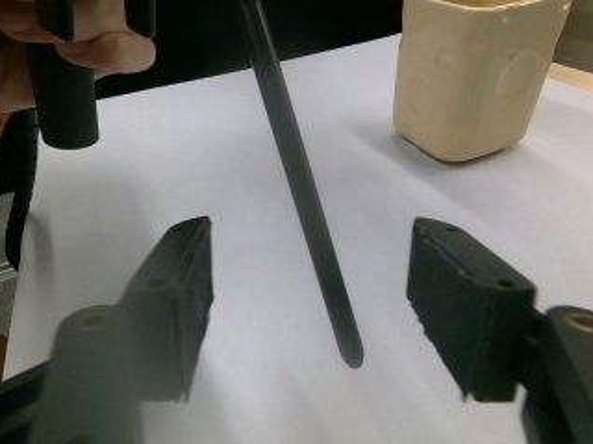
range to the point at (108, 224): 0.28 m
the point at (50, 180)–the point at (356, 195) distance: 0.26 m
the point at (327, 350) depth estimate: 0.19 m
